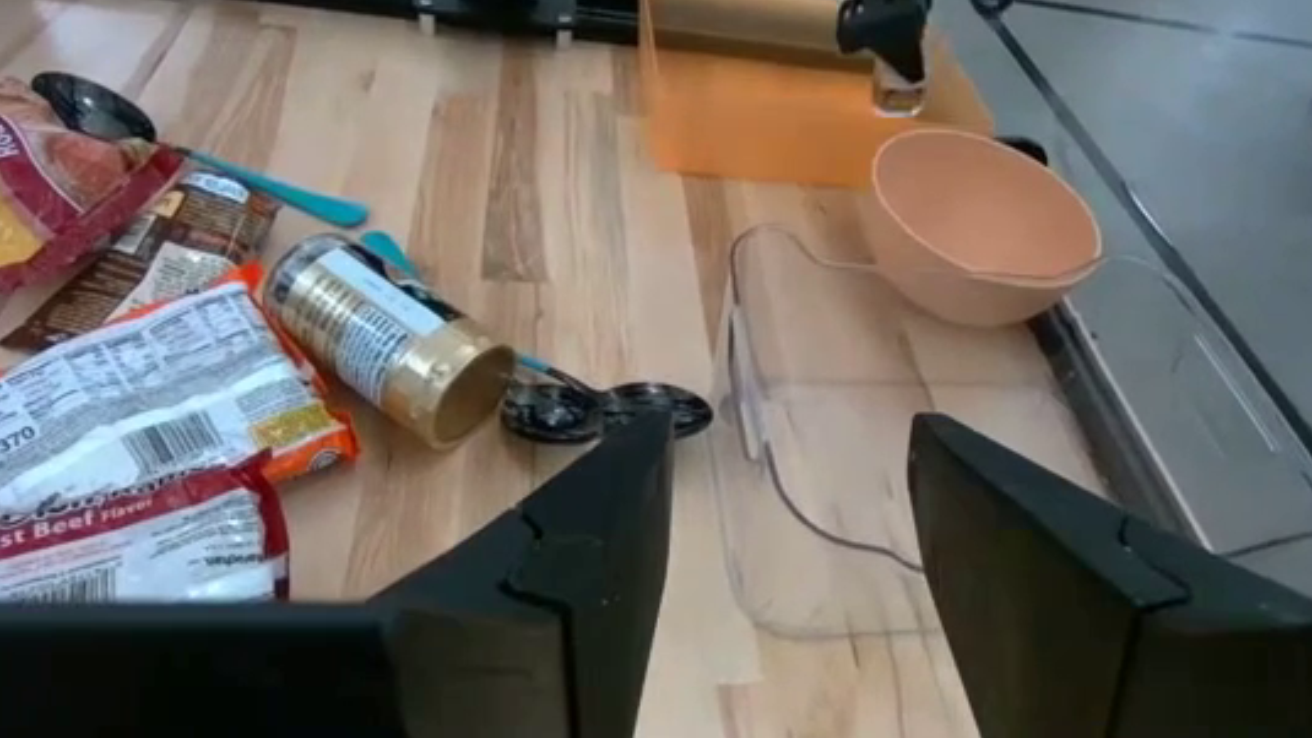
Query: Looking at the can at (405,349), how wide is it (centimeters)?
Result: 5.5 centimeters.
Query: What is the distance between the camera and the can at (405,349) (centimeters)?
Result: 35.7 centimeters.
